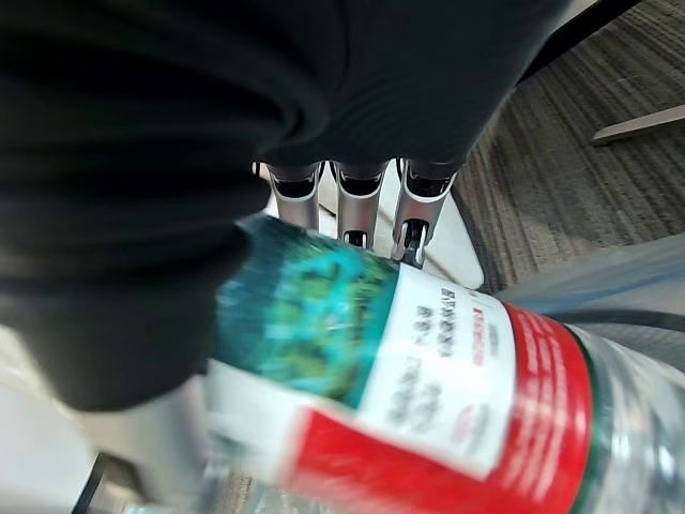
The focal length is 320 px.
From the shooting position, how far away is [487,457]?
6.8 centimetres

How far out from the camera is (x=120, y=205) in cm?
4.2

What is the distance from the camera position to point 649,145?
1.387 feet

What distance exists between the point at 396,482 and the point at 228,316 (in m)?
0.052

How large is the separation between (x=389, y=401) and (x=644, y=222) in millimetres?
478

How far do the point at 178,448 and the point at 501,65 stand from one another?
0.096 meters

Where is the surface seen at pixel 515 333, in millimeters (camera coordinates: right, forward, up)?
(46, 82, -16)

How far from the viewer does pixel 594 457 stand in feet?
0.227

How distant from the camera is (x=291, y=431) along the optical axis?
7.2 centimetres

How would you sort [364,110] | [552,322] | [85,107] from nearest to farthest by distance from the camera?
[85,107], [364,110], [552,322]

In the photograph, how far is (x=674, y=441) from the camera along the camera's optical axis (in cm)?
7.1

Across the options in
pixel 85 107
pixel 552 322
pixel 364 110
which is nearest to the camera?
pixel 85 107

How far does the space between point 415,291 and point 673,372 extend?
0.237ft

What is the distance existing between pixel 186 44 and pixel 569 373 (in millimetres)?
97

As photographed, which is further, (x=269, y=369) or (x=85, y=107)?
(x=269, y=369)

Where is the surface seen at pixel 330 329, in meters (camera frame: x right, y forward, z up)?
(-0.001, 0.078, -0.014)

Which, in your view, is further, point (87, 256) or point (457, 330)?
point (457, 330)

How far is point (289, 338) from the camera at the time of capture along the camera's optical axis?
76mm

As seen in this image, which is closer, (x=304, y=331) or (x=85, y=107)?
(x=85, y=107)

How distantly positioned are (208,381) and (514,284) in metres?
0.482

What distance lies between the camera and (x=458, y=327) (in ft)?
0.265

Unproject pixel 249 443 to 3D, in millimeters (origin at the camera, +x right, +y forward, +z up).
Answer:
(-19, 73, -39)

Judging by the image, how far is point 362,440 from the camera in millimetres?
70
